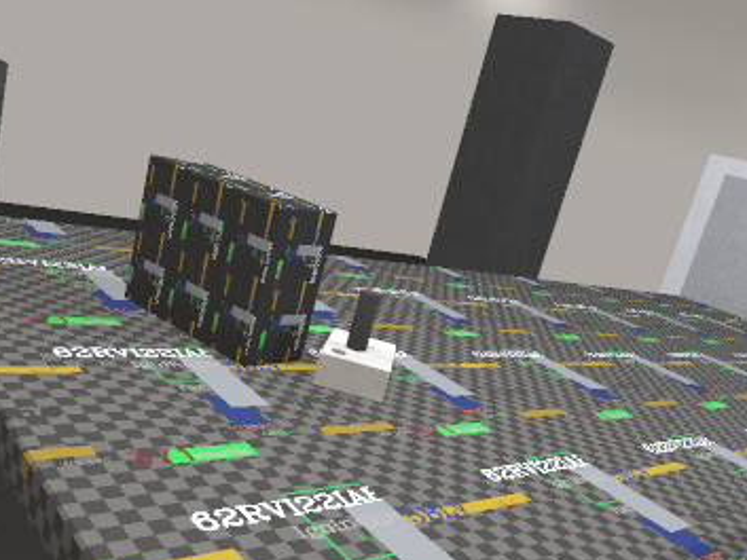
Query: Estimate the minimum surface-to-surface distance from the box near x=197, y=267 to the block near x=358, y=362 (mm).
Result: 19
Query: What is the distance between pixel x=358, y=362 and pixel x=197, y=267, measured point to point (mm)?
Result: 160
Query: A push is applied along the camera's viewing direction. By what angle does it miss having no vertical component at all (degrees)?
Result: 11
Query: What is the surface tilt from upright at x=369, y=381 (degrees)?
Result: 0
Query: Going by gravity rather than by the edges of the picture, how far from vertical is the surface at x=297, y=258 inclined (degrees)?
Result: 0
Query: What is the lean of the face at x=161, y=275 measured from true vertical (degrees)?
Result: 0
